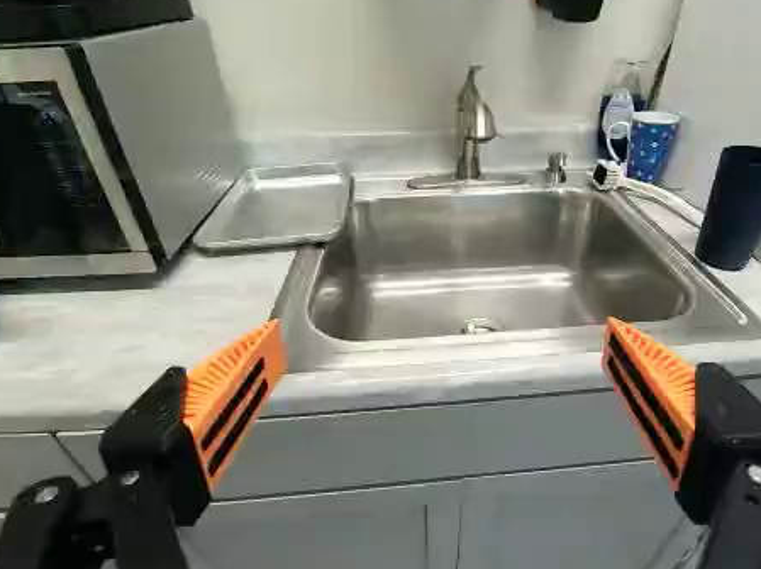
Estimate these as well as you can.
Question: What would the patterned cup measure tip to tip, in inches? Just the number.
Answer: 5.5

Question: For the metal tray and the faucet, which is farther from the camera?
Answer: metal tray

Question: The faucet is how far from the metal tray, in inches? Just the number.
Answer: 16.4

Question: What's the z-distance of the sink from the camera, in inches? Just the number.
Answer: 35.7

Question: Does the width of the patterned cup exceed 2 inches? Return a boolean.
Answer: true

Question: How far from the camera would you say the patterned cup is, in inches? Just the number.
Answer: 31.5

